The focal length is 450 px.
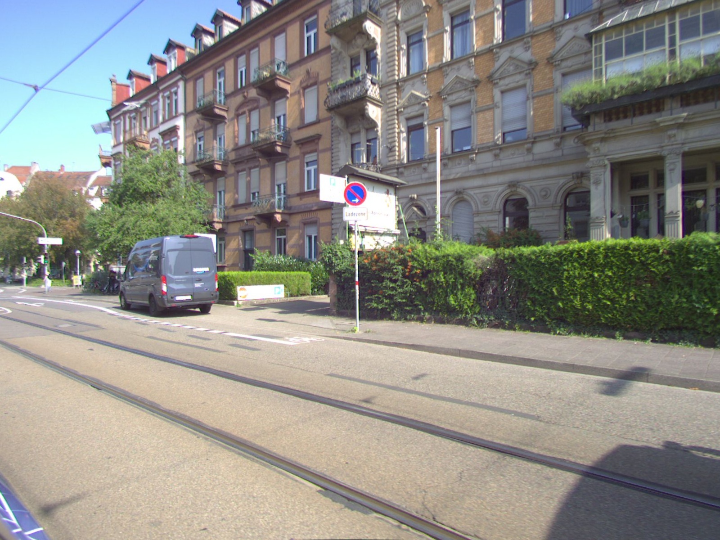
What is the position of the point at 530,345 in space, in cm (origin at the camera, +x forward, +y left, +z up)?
(870, -329, -142)

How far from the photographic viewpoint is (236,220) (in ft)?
91.6

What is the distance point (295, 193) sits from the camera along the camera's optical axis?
24.6 m

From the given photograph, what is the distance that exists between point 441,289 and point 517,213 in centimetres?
691

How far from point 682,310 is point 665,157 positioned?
23.6 feet

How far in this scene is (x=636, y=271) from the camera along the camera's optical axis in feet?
29.0

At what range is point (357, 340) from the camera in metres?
10.1

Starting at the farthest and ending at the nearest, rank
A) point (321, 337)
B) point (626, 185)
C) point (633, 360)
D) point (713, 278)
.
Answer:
point (626, 185)
point (321, 337)
point (713, 278)
point (633, 360)

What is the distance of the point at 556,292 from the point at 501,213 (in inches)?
303

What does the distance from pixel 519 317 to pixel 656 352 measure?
2.96 metres

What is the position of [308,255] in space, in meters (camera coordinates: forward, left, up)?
(24.77, 2.83, 0.75)

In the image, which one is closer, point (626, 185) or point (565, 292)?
point (565, 292)

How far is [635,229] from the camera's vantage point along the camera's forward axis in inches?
568

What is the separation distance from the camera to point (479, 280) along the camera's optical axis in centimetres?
1109

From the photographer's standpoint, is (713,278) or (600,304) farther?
(600,304)

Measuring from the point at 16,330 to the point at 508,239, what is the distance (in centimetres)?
1496

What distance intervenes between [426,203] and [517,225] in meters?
3.74

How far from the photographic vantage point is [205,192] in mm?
30496

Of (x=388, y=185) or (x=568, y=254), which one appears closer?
(x=568, y=254)

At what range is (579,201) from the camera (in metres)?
18.5

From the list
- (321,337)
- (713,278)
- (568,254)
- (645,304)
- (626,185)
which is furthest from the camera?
(626,185)

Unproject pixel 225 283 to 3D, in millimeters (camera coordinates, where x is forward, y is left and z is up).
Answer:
(18586, 5581, -532)

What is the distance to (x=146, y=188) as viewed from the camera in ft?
85.6
